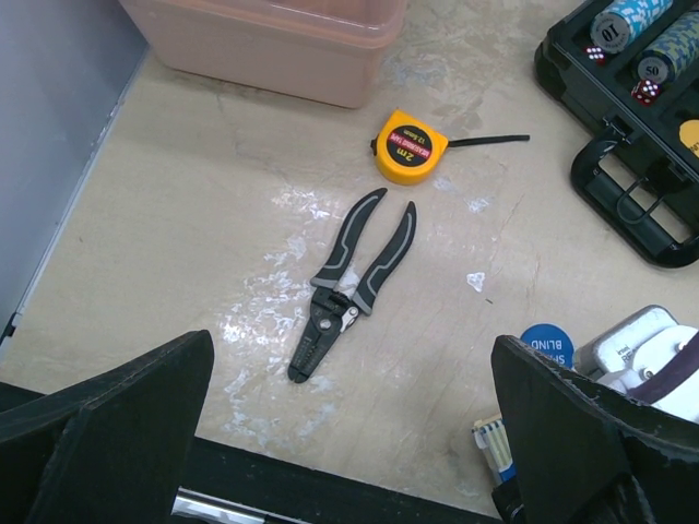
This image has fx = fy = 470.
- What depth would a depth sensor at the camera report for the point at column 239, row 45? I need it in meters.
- ~0.363 m
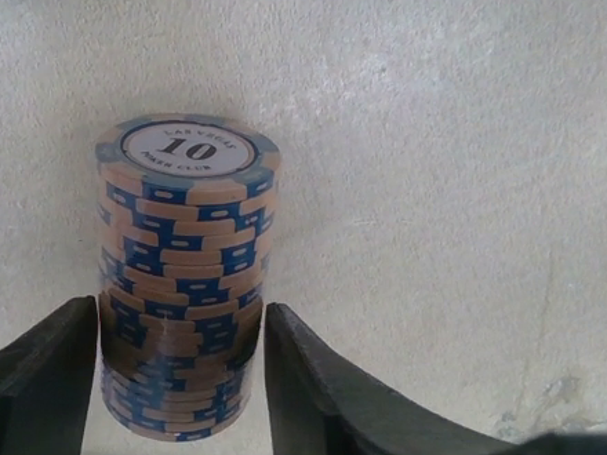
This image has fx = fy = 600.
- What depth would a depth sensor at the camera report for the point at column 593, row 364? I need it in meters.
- ~0.222 m
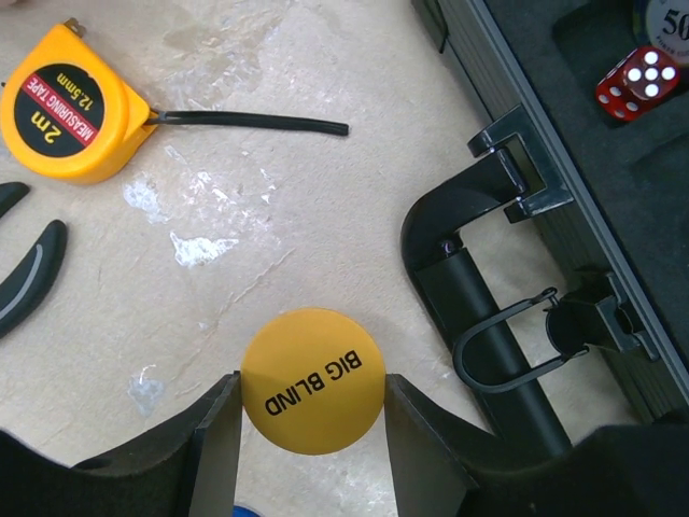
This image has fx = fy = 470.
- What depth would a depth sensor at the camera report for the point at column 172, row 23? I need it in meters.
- ~0.211 m
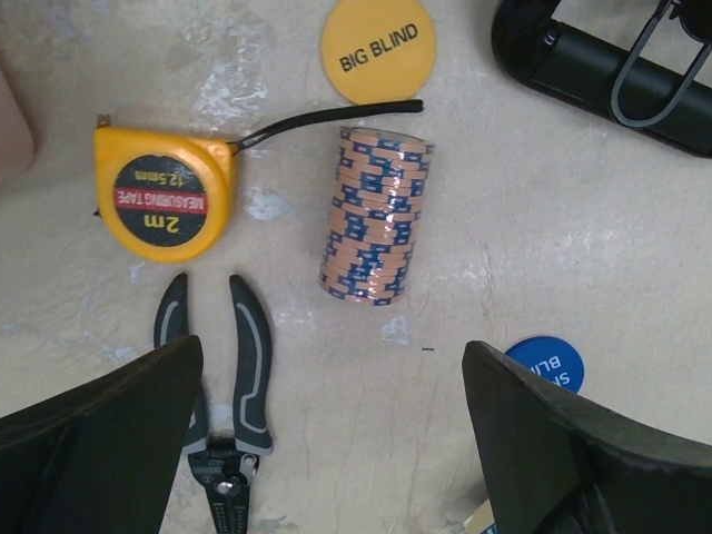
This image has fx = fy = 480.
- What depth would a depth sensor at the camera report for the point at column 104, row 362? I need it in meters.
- ~0.254 m
